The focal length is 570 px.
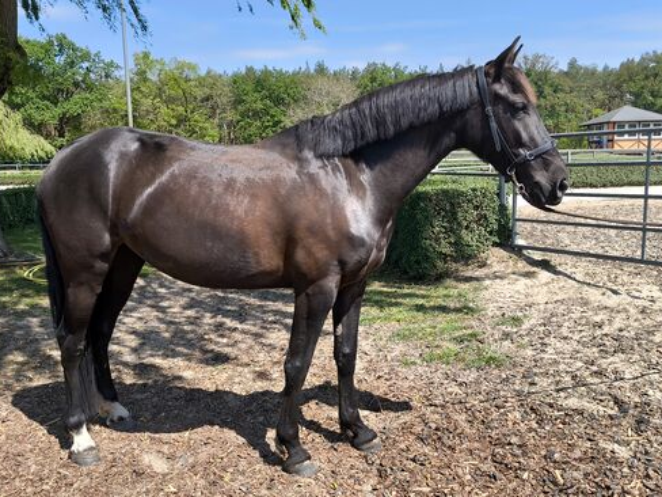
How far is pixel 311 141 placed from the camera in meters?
3.10

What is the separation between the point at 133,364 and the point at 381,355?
210 centimetres

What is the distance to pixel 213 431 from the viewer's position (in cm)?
359

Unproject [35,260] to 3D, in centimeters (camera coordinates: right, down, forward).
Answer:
(-462, 18, 909)

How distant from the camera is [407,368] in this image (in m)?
4.54

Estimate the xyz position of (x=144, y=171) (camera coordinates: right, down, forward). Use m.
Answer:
(-1.02, -0.42, 3.16)

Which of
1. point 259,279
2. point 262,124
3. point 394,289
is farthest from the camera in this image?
point 262,124

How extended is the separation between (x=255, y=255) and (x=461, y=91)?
53.3 inches

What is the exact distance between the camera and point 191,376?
4.54m

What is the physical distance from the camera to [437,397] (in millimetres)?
3954

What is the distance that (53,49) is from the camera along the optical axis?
2192 inches

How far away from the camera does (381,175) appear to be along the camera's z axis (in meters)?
3.03

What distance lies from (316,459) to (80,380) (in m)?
1.51

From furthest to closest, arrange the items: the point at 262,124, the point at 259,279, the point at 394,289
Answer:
the point at 262,124 → the point at 394,289 → the point at 259,279

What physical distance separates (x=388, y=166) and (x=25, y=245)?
10.3 m

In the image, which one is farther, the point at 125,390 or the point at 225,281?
the point at 125,390

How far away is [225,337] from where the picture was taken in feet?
18.2

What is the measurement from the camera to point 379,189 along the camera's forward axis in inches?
119

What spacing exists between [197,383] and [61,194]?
6.02 feet

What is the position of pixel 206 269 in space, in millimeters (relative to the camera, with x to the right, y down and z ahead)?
(-658, 112, 3062)

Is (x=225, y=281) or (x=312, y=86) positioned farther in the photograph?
(x=312, y=86)

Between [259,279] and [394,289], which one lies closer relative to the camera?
[259,279]

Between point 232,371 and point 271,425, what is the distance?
1.05 meters
